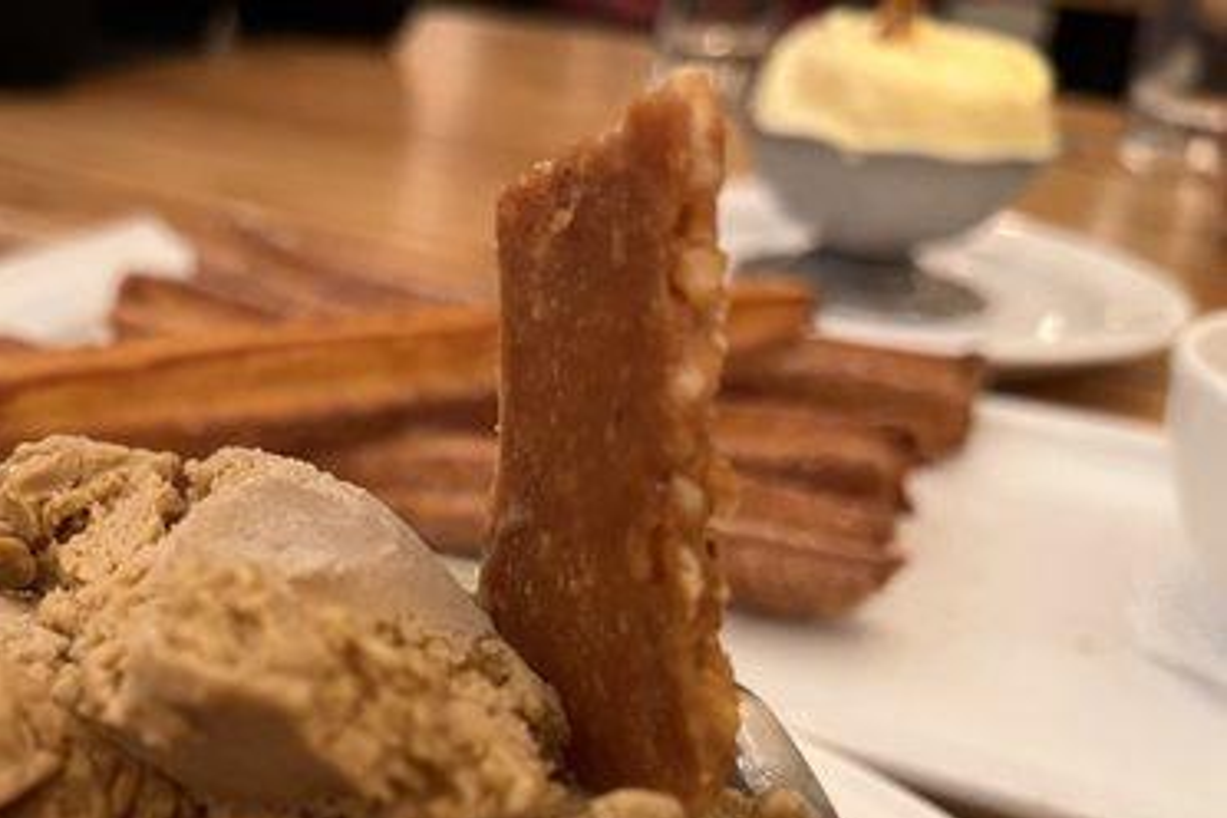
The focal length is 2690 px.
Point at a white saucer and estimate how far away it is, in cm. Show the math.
Position in the image: (1014, 288)
Edges: (723, 239), (1182, 324)
Size in the image = √((1182 - 723)² + (324 - 239)²) = 467 px
Real size ≈ 13.3 cm
Distance from the camera = focal length · real size / size in the image = 2690 · 13.3 / 467 = 76.6 cm
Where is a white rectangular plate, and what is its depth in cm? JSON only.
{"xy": [882, 681], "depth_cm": 53.8}
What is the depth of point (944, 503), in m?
0.617
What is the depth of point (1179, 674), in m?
0.543
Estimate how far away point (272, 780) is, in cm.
37.6
